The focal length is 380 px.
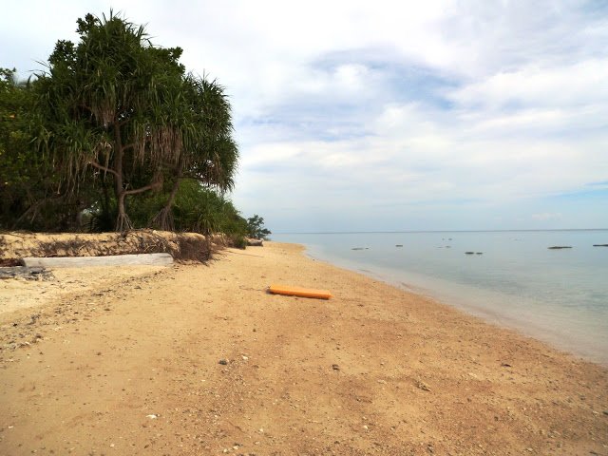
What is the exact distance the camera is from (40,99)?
8219 mm

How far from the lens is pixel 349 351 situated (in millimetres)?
4738

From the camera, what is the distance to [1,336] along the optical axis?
156 inches

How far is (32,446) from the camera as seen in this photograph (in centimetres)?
249

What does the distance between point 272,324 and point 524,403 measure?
10.5 feet

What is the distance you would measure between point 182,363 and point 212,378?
0.42m

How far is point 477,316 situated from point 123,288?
6.93m

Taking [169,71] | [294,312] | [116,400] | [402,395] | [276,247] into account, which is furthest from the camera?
[276,247]

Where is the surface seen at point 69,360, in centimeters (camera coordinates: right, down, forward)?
(-220, 124, 360)

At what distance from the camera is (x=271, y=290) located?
7516 millimetres

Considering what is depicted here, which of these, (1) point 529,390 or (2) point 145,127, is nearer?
(1) point 529,390

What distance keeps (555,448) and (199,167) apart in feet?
34.1

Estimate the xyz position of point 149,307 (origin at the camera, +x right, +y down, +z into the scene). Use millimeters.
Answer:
(-2171, 1116, 5398)

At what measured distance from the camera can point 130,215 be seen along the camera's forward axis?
11398 mm

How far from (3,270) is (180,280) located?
2.71 metres

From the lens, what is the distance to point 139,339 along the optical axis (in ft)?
14.0

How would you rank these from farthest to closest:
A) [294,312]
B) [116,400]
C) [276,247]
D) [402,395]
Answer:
[276,247]
[294,312]
[402,395]
[116,400]

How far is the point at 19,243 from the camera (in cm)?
693

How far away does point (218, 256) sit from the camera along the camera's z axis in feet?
38.8

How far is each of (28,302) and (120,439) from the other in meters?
3.44

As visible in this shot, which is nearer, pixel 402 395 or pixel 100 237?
pixel 402 395

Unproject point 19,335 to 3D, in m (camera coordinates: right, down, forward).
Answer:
(-2.96, 1.12, 3.99)
